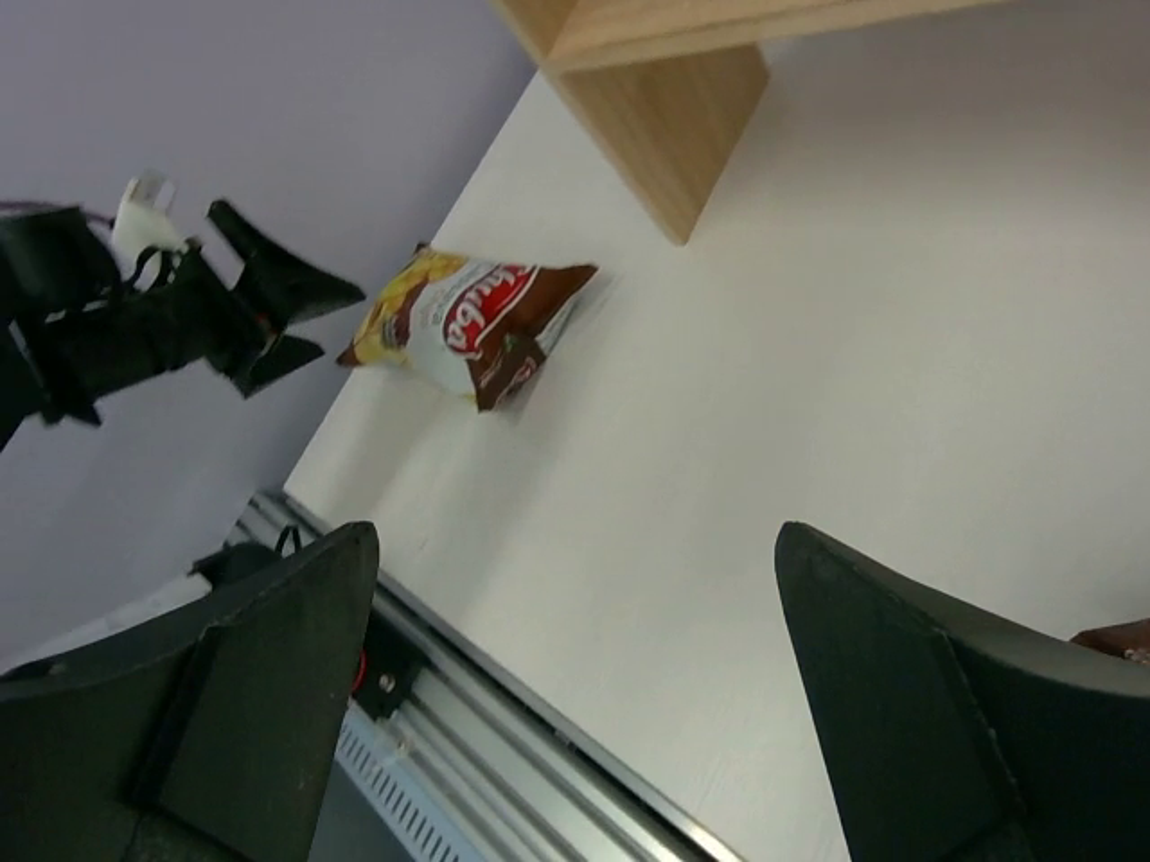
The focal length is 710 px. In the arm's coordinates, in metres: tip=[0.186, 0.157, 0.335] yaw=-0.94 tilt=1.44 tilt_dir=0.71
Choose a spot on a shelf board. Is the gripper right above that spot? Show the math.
Shelf board: at (604, 31)
Going straight down, the gripper lands at: (909, 728)
Gap right in the picture ≈ -0.045 m
Gap up in the picture ≈ 0.396 m
Picture right, in the arm's axes = (cos(yaw), sin(yaw)) = (cos(-0.94), sin(-0.94)) = (0.590, -0.808)
Picture up, in the arm's axes = (-sin(yaw), cos(yaw)) = (0.808, 0.590)
Move = gap right × picture right + gap up × picture up = -0.045 × (0.590, -0.808) + 0.396 × (0.808, 0.590) = (0.293, 0.270) m
Target = tip + move = (0.186, 0.157) + (0.293, 0.270) = (0.479, 0.427) m
Distance to move = √(0.293² + 0.270²) = 0.398 m
Lined up (within 0.02 m)? 0.398 ≥ 0.02, so no
